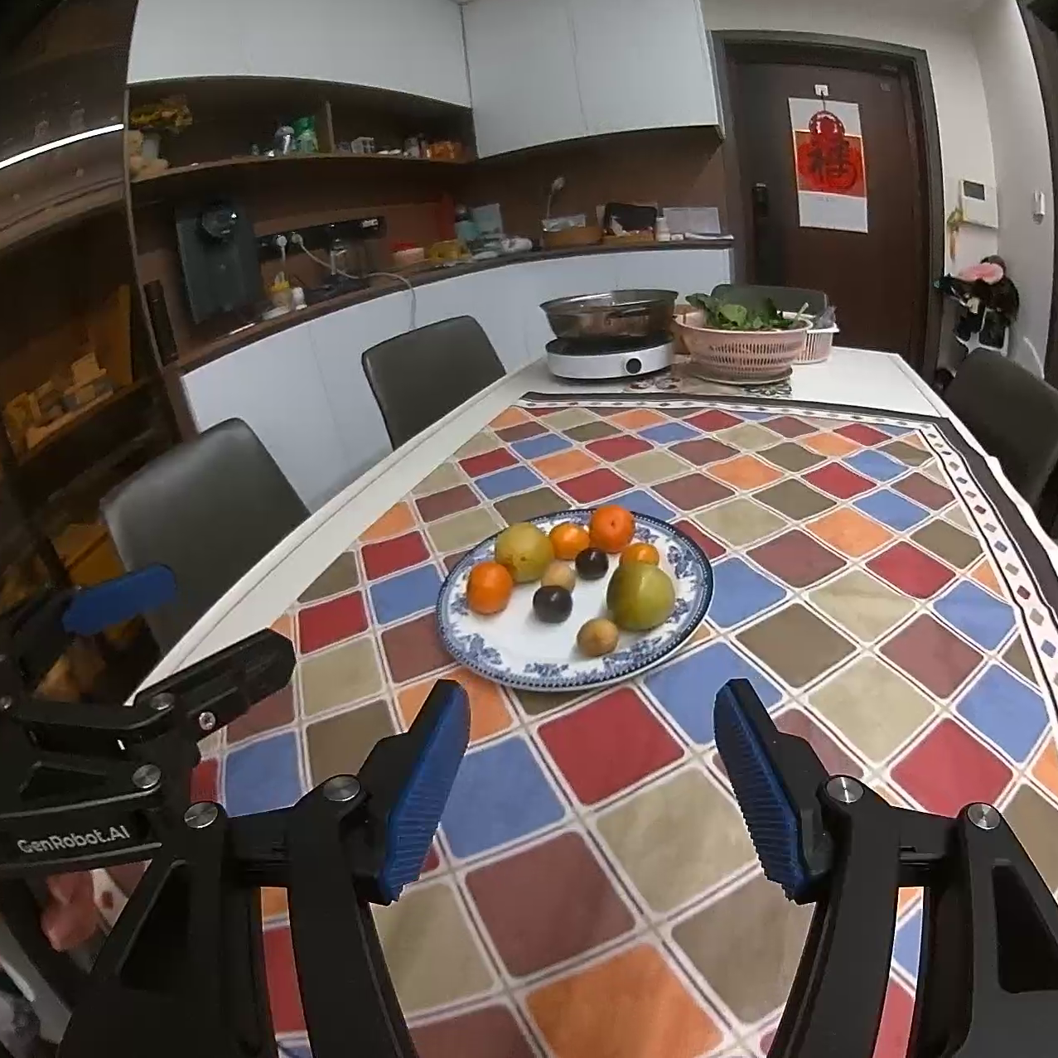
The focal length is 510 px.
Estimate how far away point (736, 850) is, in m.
0.222
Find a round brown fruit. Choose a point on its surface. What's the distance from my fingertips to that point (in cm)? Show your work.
Where the fingertips would meet: at (596, 692), depth ~ 12.9 cm
Round brown fruit: at (522, 547), depth ~ 40.2 cm
Forward = object depth - fingertip depth = 40.2 - 12.9 = 27.3 cm
Right of the fingertips ~ -5.6 cm
Down from the fingertips ~ -4.0 cm
Straight-line distance = sqrt(forward**2 + right**2 + down**2) = sqrt(27.3**2 + (-5.6)**2 + (-4.0)**2) = 28.2 cm
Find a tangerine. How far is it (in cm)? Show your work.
Position in the image: (490, 581)
Edges: (480, 613), (496, 563)
Apparent size = sqrt((496 - 480)**2 + (613 - 563)**2) = 52 px
Actual size ~ 4.0 cm
Depth = focal length * actual size / apparent size = 510 * 4.0 / 52 = 39.2 cm
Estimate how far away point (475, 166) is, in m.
1.777
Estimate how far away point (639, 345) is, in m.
0.859
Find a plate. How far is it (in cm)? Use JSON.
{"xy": [512, 648], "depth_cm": 35.6}
